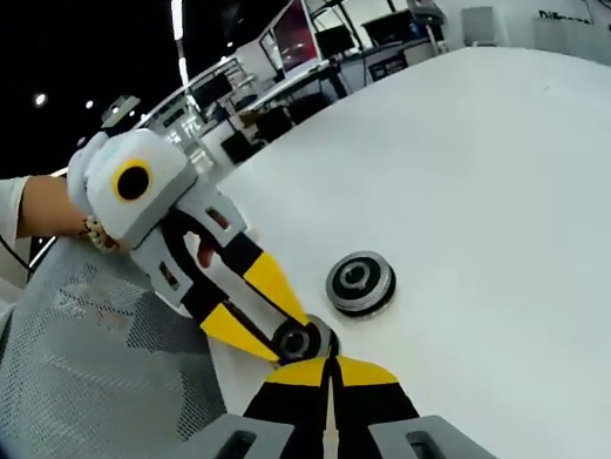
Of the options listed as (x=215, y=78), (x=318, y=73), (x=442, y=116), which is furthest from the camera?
(x=215, y=78)

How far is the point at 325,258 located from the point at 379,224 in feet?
0.169

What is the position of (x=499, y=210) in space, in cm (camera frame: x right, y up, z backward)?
(13.9, 1.5, -13.9)

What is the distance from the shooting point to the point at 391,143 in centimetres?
28.6

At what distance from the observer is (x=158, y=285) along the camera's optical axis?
5.31 inches

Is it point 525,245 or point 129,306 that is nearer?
point 525,245

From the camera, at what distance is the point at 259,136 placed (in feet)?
12.790

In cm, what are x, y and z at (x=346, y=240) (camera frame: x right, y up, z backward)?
(3.3, -0.9, -20.1)

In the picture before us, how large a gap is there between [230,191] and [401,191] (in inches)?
13.32

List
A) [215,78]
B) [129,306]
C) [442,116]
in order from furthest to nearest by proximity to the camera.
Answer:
[215,78] > [442,116] > [129,306]

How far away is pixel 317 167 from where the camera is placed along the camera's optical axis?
0.334 metres

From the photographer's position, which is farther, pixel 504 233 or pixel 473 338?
pixel 504 233

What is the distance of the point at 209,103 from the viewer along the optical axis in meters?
3.203

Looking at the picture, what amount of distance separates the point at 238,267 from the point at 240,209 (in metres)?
0.231

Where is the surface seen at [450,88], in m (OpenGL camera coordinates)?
(0.261, 0.267, -0.348)

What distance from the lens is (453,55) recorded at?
0.579 m

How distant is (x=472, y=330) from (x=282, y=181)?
30.9cm

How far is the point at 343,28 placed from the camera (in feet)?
6.830

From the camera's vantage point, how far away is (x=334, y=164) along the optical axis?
313 millimetres

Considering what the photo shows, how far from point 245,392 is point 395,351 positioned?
105mm

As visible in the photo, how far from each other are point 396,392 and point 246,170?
0.495 meters

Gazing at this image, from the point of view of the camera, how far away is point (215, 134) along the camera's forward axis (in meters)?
3.606

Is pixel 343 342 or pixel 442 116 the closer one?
pixel 343 342
